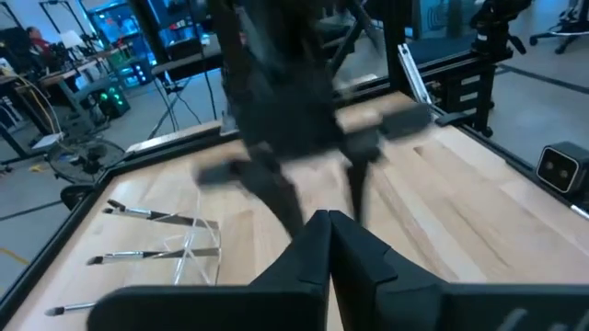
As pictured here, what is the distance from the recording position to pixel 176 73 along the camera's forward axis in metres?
1.078

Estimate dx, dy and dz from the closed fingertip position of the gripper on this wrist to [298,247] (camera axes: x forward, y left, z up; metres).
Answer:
(-0.035, 0.010, -0.001)

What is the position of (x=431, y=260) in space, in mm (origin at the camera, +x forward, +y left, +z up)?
(314, -142, -98)

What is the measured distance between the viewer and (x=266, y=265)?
36.5 centimetres

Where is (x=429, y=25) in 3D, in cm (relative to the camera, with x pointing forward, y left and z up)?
(219.2, -98.2, 106.3)

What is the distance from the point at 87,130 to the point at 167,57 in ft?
10.070

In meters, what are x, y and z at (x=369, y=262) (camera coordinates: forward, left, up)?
(0.066, -0.016, -0.021)

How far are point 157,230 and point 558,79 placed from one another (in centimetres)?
295.6

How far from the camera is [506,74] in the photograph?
8.379 ft

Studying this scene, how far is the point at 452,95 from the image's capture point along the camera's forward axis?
2.316 ft

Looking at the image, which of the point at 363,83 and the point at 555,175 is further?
the point at 363,83

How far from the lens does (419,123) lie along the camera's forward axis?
187 mm

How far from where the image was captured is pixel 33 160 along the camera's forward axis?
3.485 metres

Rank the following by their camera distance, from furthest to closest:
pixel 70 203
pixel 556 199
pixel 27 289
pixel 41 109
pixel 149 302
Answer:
1. pixel 41 109
2. pixel 70 203
3. pixel 27 289
4. pixel 556 199
5. pixel 149 302

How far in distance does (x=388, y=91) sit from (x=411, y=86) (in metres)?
0.069

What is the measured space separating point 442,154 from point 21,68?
4458 mm

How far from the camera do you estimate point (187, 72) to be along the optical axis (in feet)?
3.522

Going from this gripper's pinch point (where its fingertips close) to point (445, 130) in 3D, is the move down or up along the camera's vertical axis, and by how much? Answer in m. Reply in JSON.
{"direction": "up", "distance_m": 0.086}

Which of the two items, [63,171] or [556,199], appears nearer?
[556,199]

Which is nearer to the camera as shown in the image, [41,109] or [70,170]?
[70,170]

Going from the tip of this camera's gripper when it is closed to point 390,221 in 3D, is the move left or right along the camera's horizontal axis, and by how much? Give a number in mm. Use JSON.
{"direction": "right", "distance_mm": 107}

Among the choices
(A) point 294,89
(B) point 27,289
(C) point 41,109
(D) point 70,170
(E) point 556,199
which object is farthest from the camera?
(C) point 41,109

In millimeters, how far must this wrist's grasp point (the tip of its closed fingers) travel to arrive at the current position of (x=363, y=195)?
109

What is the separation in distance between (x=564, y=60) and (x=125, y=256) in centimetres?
342.4

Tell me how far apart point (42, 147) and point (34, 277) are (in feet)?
11.345

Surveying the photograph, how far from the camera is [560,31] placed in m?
2.802

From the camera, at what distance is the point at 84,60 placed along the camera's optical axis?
146.82 inches
